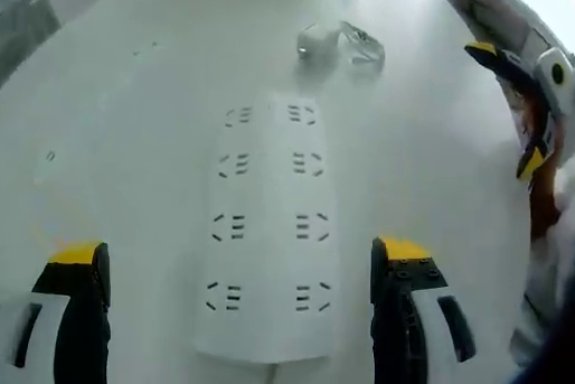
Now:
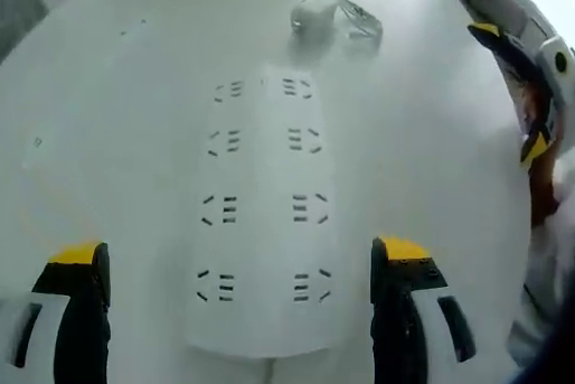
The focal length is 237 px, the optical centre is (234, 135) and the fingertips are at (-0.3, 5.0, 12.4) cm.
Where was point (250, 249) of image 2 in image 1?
[257, 263]
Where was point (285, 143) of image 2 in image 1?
[290, 167]
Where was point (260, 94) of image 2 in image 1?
[267, 120]
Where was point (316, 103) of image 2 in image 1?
[319, 128]
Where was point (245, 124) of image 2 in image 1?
[253, 149]
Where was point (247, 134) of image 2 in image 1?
[255, 158]
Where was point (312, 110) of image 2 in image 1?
[316, 135]
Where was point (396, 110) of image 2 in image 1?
[395, 132]
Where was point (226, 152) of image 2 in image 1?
[235, 174]
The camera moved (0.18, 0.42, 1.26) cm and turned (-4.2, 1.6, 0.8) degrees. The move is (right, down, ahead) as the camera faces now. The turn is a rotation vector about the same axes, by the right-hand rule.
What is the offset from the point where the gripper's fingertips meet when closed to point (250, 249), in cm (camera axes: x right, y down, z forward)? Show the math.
Match in image 1: (257, 263)
Lens distortion: too large to triangulate
Estimated depth ≈ 11.9 cm
Right of the camera ≈ 0.9 cm
Down from the camera ≈ 6.2 cm
From the fingertips = (right, down, depth) - fingertips = (0.9, 6.2, 11.9) - (-0.3, 5.0, 12.4) = (1.2, 1.2, -0.5) cm
Is that point where the fingertips would close? maybe
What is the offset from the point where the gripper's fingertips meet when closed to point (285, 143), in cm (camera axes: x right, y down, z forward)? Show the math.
Match in image 1: (290, 167)
Lens distortion: small
Without the rotation = (290, 167) rotated by (4.2, -1.6, -0.8) degrees = (283, 149)
Disparity in y = 149 - 143 = 6 px, too small to triangulate
Estimated depth ≈ 14.8 cm
Right of the camera = (x - centre x) * depth / focal length = (285 - 234) * 14.8 / 237 = 3.2 cm
Down from the camera = (y - centre y) * depth / focal length = (143 - 135) * 14.8 / 237 = 0.5 cm
From the fingertips = (right, down, depth) - fingertips = (3.2, 0.5, 14.8) - (-0.3, 5.0, 12.4) = (3.5, -4.5, 2.4) cm
Is that point where the fingertips would close? no
